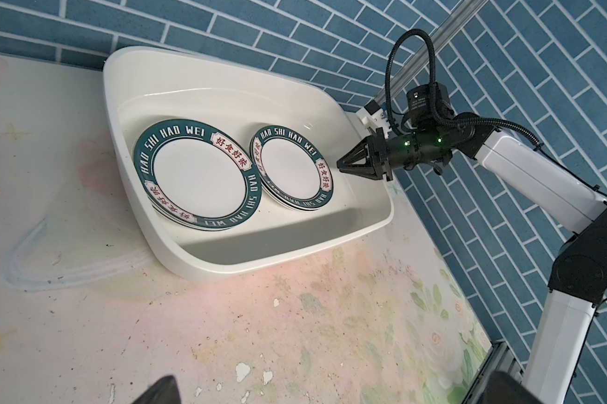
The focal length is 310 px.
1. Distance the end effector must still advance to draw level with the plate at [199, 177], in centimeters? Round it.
36 centimeters
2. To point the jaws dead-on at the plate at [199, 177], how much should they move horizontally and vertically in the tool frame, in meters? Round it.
0.19 meters to the left, then 0.09 meters down
